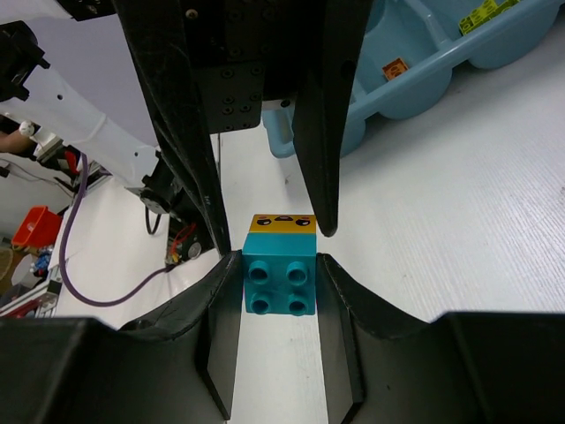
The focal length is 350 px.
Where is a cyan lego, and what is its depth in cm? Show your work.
Position in the image: (279, 261)
Endpoints: (278, 312), (280, 233)
Size in the image = √((280 − 278)² + (312 − 233)²) = 79 px
Actual size ≈ 3.5 cm
Depth = focal length × actual size / size in the image = 350 × 3.5 / 79 = 15.5 cm
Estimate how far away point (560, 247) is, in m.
0.317
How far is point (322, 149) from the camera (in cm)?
16.5
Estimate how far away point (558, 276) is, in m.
0.308
